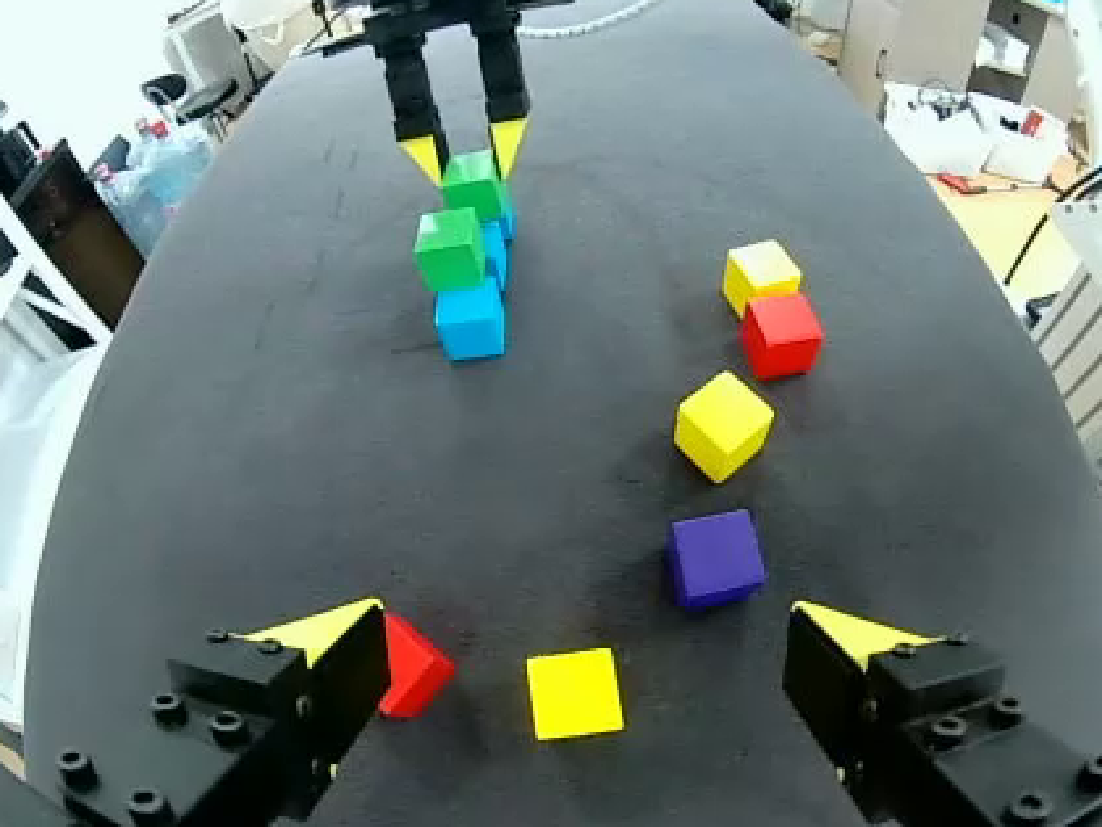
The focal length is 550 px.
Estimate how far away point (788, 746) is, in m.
0.18
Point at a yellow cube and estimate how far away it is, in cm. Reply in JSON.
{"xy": [725, 421], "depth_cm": 22.4}
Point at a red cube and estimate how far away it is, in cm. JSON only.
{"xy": [783, 337], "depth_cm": 24.6}
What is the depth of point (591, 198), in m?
0.35
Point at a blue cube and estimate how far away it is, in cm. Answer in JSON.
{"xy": [468, 316], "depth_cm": 26.5}
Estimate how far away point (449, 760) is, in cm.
18.4
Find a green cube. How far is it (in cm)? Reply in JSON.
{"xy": [449, 237], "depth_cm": 25.3}
